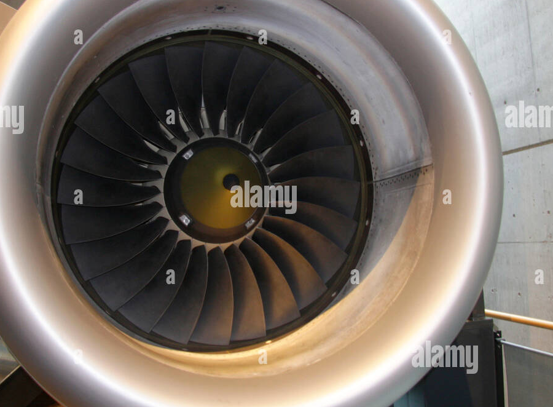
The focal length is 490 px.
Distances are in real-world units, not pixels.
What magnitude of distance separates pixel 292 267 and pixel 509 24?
225cm

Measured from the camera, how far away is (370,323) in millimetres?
1167

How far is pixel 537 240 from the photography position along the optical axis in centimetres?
278

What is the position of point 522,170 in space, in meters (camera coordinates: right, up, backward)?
(1.42, 0.19, -2.89)

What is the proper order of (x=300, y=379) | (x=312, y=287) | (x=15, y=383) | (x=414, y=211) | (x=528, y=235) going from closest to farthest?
(x=300, y=379), (x=414, y=211), (x=312, y=287), (x=528, y=235), (x=15, y=383)

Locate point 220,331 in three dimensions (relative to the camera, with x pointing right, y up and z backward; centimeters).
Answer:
(-16, -37, -142)

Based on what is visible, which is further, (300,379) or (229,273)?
(229,273)

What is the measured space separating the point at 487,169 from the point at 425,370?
0.45 metres

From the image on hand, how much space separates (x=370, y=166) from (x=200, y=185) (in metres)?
0.57

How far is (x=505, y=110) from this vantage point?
299 centimetres

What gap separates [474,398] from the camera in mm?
1916

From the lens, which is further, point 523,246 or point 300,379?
point 523,246

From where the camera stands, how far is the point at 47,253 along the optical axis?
955mm

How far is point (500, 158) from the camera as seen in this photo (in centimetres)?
111

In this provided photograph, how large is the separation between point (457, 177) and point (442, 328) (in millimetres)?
341

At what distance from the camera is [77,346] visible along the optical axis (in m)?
0.88

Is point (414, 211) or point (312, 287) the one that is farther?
point (312, 287)

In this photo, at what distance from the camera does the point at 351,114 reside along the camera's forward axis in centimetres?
161

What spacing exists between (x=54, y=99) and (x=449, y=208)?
915mm

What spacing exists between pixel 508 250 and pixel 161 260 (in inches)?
89.0

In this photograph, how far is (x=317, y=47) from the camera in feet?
4.91

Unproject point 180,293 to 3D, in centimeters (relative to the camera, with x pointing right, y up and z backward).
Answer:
(-30, -29, -154)

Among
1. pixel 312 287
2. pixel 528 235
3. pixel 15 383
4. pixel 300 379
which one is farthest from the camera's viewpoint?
pixel 15 383
